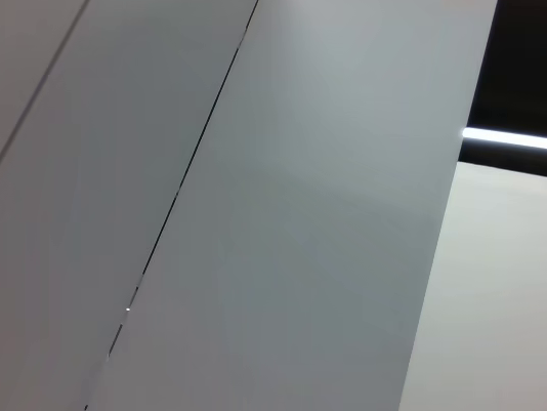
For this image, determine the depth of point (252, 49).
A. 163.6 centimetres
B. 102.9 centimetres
B
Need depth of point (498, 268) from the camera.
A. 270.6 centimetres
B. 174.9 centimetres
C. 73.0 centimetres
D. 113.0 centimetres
A
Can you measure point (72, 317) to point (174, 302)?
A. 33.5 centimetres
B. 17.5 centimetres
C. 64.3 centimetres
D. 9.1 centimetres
B
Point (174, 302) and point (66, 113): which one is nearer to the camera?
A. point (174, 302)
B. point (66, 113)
B
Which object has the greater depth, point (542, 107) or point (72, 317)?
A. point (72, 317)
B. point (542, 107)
B
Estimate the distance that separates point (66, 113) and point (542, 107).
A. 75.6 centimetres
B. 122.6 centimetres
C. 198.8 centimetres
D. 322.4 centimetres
D
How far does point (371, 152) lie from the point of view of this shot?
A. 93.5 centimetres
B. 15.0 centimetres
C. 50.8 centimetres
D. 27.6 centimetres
A
